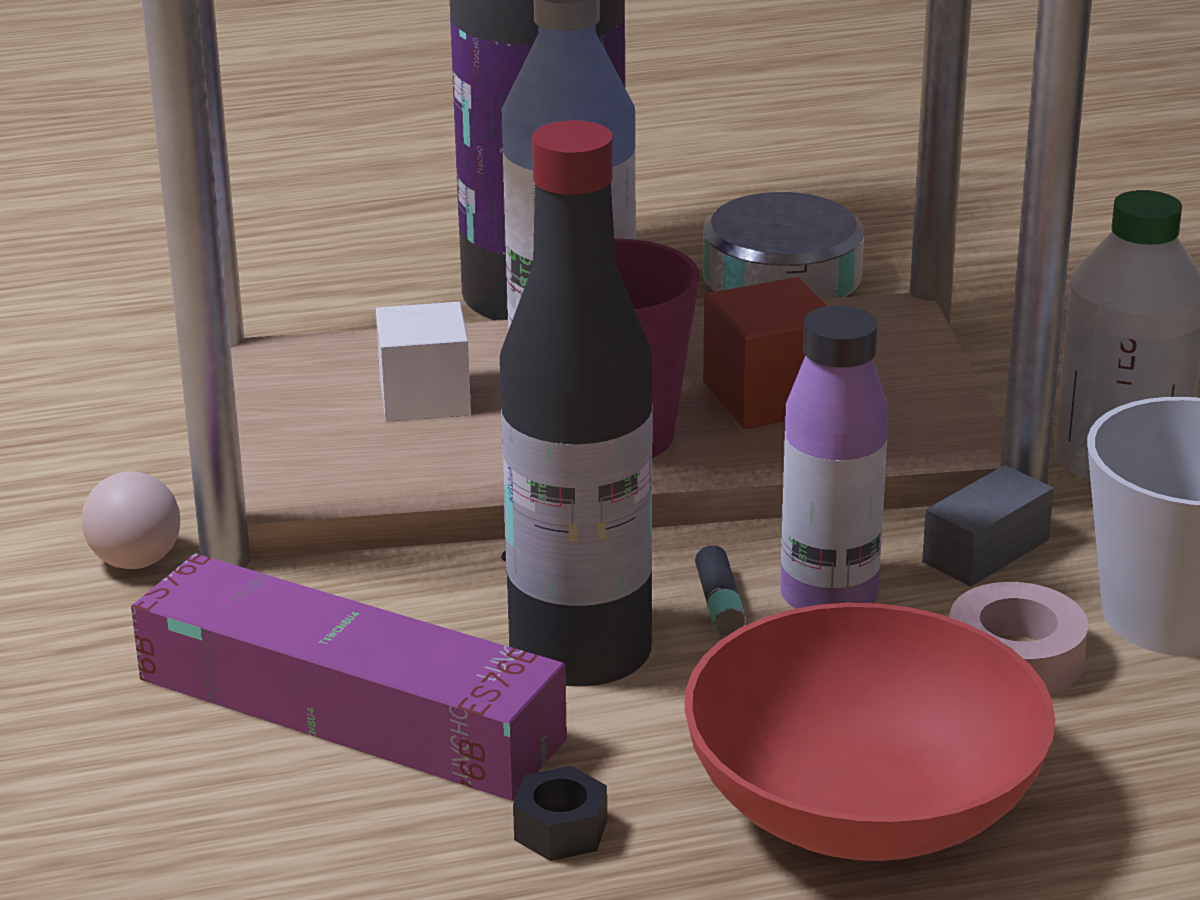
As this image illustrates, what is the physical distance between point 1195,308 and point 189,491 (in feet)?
1.530

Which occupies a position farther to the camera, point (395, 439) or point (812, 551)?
point (395, 439)

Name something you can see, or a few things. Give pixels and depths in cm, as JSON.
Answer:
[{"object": "block", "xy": [423, 361], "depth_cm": 118.0}]

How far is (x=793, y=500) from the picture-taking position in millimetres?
1062

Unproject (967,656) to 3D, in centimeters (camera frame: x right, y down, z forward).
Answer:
(14.5, 8.1, 99.6)

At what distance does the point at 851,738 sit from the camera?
0.999m

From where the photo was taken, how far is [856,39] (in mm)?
1662

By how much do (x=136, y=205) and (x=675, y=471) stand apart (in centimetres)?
44.7

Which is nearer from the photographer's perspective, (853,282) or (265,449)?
(265,449)

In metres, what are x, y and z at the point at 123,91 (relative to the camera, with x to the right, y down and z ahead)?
(-0.300, -0.226, 1.597)

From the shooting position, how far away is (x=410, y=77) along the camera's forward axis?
1.612m

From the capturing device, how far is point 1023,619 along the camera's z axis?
1063mm

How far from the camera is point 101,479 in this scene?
118.6cm

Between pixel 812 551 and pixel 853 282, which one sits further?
pixel 853 282

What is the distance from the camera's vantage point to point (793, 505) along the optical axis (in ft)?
3.489

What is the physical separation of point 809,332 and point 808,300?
0.540ft

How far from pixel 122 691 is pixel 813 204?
50.1cm

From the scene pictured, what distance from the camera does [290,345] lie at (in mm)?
1262
